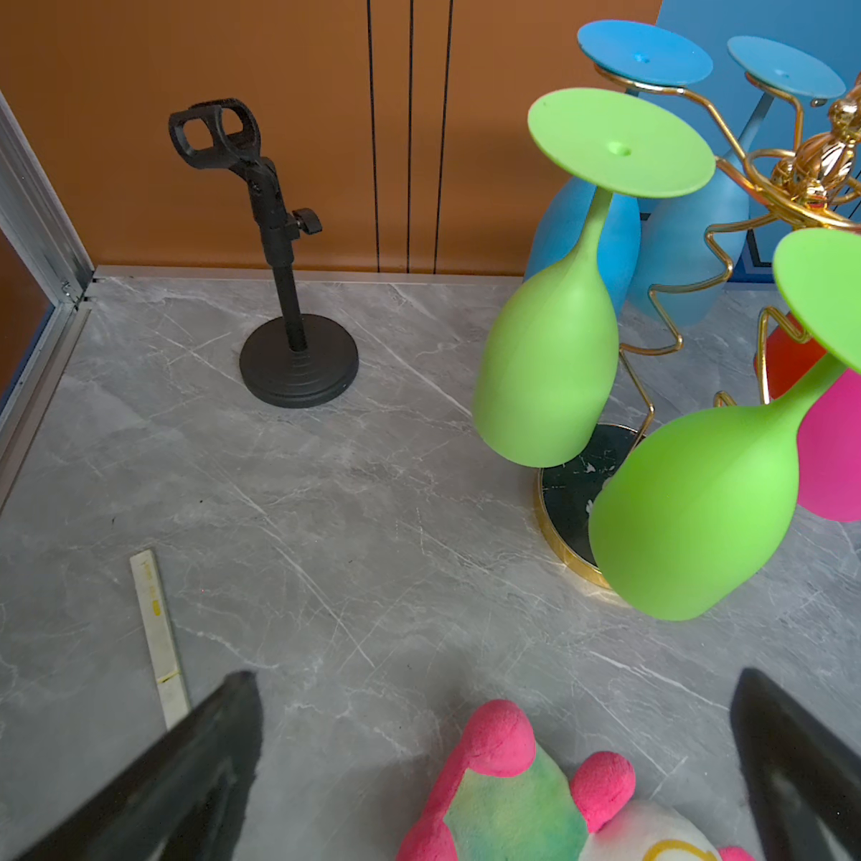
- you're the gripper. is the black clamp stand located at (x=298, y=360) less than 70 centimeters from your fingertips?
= yes
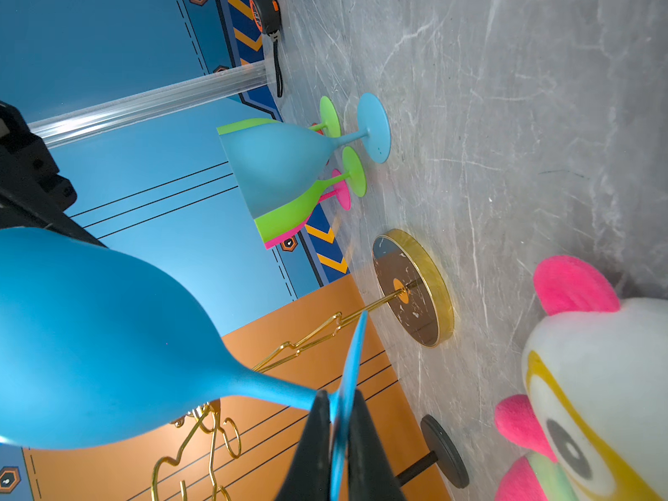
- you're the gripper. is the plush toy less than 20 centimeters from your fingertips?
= yes
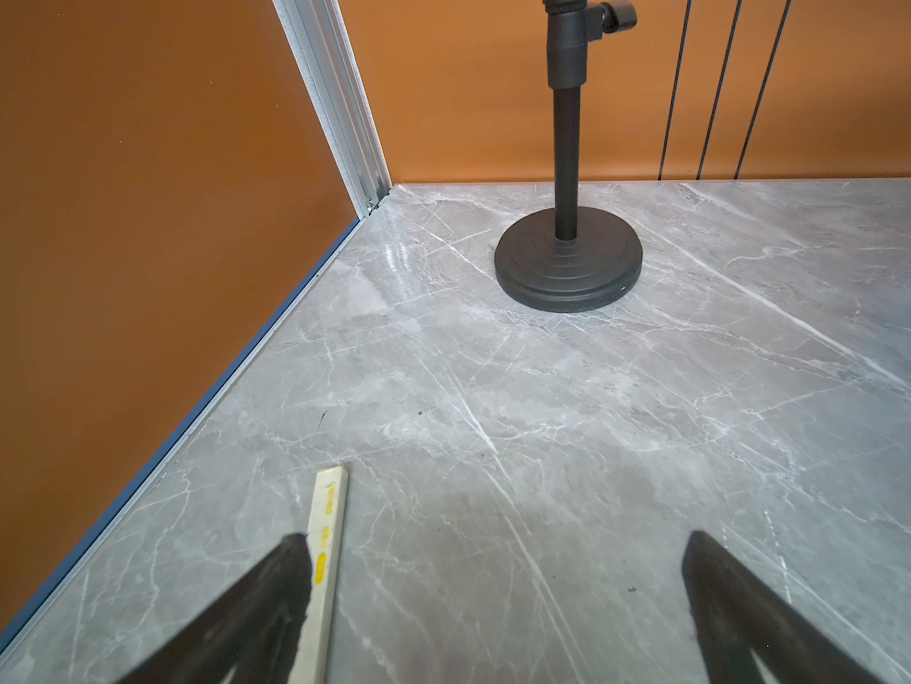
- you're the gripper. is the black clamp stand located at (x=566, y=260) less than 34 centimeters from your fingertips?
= yes
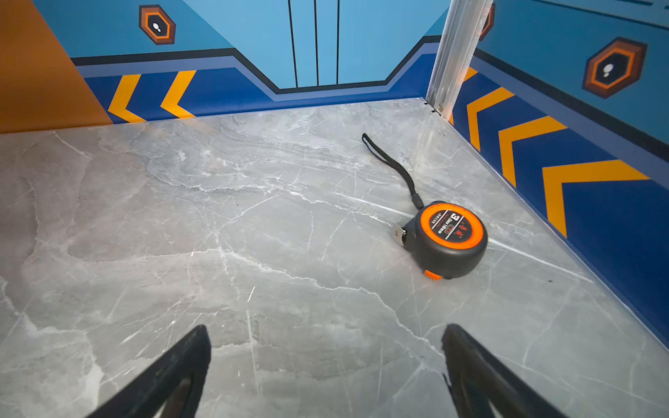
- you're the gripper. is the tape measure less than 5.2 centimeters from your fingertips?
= no
